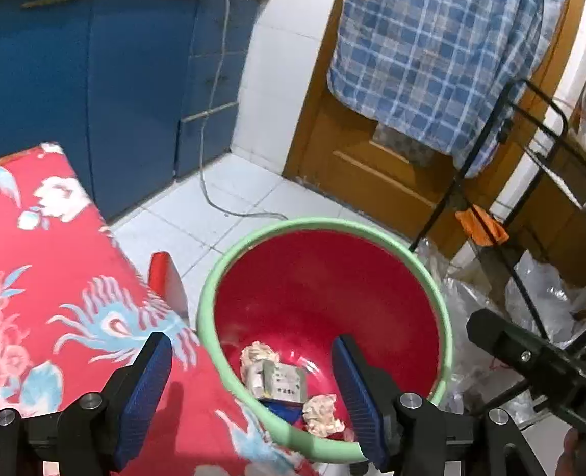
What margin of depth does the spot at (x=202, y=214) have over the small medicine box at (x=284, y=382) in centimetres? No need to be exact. Relative to the small medicine box at (x=284, y=382), the spot at (x=202, y=214) is further back by 70 cm.
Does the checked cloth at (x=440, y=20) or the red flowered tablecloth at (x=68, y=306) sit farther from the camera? Of the checked cloth at (x=440, y=20) and the red flowered tablecloth at (x=68, y=306), the camera is farther from the checked cloth.
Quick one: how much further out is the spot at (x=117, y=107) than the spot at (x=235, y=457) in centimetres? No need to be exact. The camera's distance to the spot at (x=117, y=107) is greater than its distance to the spot at (x=235, y=457) by 57 cm.
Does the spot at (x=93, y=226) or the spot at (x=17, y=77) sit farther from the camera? Of the spot at (x=93, y=226) and the spot at (x=17, y=77), the one with the larger depth is the spot at (x=17, y=77).
